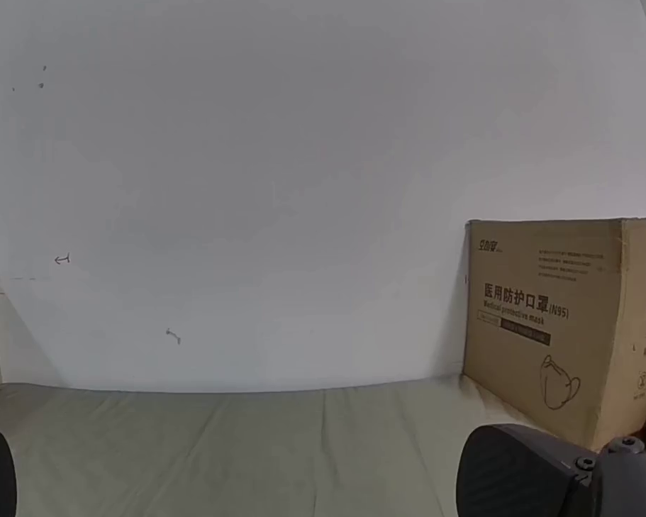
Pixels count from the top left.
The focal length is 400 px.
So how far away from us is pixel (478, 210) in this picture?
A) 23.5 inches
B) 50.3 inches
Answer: B
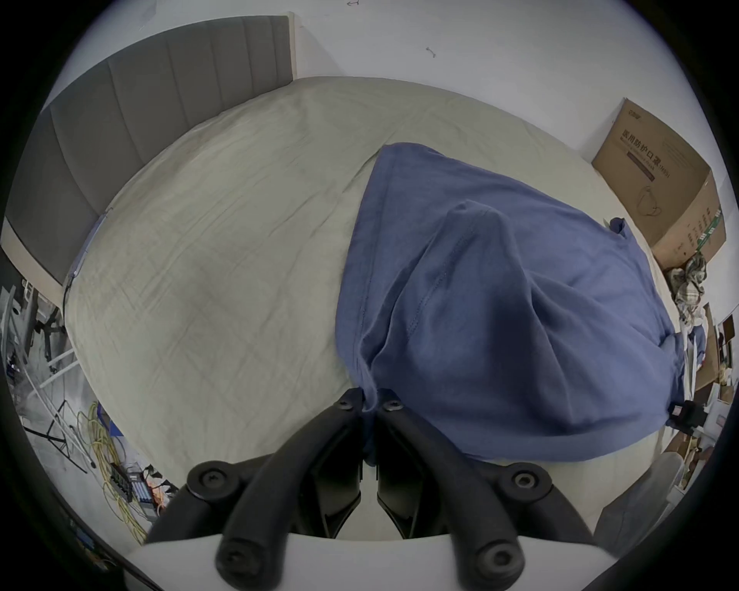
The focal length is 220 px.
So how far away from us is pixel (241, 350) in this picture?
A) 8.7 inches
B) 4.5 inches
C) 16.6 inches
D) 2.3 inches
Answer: B
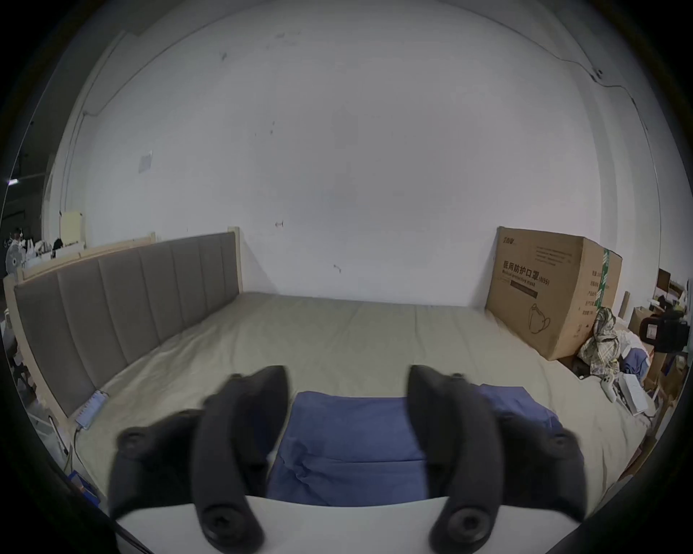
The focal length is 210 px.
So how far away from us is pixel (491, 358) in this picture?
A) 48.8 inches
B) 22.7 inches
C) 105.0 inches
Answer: B
